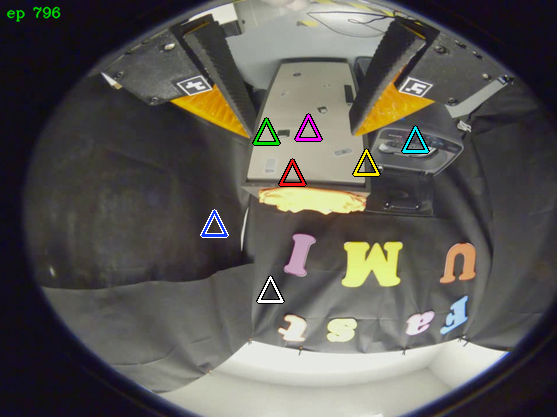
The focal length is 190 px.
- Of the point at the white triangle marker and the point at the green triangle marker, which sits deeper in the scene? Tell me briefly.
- Farther: the point at the white triangle marker
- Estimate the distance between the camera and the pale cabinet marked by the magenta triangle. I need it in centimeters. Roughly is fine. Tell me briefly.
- Close to 56 centimetres.
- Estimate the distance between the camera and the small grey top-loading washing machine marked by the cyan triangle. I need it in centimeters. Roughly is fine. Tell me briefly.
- Somewhere near 50 centimetres.
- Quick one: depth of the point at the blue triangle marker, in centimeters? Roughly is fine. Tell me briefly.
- About 88 centimetres from the camera.
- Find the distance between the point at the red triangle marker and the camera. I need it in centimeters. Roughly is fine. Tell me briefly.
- Around 53 centimetres.
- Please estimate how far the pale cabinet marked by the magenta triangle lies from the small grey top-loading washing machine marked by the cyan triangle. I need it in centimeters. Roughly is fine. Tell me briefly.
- 40 centimetres
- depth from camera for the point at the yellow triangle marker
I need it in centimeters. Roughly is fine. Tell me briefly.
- Somewhere near 49 centimetres.
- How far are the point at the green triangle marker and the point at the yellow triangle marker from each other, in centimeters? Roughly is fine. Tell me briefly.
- Close to 36 centimetres.
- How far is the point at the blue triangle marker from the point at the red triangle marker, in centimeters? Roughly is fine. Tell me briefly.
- Close to 54 centimetres.
